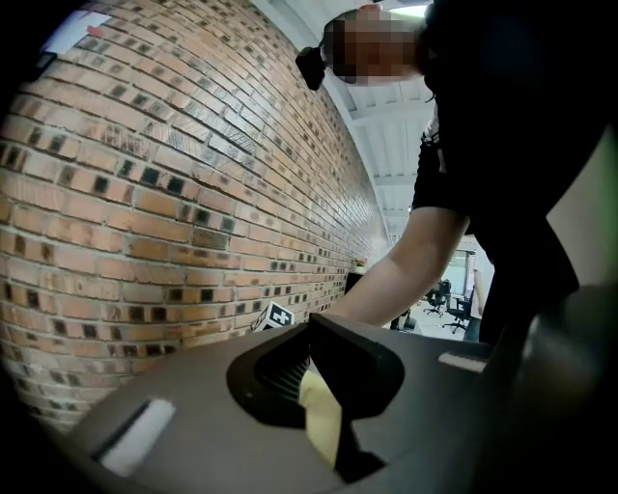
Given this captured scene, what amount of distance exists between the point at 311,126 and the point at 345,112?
805 millimetres

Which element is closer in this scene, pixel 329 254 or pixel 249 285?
pixel 249 285

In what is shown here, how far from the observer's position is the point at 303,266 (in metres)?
0.858

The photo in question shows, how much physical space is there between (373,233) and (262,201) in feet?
8.381

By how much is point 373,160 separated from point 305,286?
8.121 feet

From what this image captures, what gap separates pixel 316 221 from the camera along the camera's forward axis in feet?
3.032

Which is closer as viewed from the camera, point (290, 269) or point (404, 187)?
point (290, 269)

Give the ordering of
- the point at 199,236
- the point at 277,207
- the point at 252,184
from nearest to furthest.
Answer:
the point at 199,236 < the point at 252,184 < the point at 277,207

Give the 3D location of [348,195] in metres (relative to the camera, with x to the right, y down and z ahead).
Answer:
(0.385, -0.486, 1.375)

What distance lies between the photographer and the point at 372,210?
8.023 feet

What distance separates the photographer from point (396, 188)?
2794mm

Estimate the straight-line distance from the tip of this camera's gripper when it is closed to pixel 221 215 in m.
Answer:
0.460

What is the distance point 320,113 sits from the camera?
83.7cm

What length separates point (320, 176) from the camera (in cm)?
90.8

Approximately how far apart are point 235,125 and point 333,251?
1.039 metres

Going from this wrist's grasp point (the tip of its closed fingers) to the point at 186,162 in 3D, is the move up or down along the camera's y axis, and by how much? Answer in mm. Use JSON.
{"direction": "up", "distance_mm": 289}

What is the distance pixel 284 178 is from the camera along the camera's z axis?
64.7cm

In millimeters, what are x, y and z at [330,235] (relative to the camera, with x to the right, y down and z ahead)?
(168, -67, 1128)

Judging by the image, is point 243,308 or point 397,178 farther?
point 397,178

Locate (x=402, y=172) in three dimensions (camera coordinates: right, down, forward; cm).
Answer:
(176.5, -137.4, 233.3)

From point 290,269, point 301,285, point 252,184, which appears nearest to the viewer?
point 252,184

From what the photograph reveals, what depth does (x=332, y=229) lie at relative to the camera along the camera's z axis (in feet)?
3.753

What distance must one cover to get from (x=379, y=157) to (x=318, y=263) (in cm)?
227.2

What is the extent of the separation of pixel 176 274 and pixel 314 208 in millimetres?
762

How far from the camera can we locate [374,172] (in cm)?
254.1

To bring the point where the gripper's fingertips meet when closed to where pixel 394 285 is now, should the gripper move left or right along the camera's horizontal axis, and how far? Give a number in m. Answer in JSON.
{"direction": "right", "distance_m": 0.137}

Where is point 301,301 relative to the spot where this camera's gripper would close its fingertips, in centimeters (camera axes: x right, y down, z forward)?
(-5.4, 30.4, 76.3)
